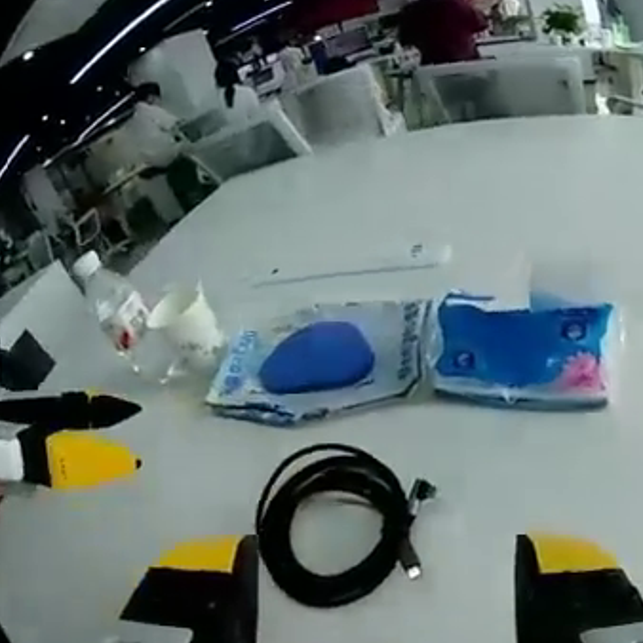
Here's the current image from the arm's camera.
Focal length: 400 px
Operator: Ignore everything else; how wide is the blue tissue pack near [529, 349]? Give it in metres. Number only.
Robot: 0.073
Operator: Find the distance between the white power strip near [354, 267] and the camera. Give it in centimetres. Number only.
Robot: 49.4
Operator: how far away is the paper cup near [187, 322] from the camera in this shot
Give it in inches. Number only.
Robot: 15.1
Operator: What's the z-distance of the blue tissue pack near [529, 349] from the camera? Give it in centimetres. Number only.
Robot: 28.4
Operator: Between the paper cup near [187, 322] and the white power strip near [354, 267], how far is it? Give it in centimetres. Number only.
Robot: 21.6
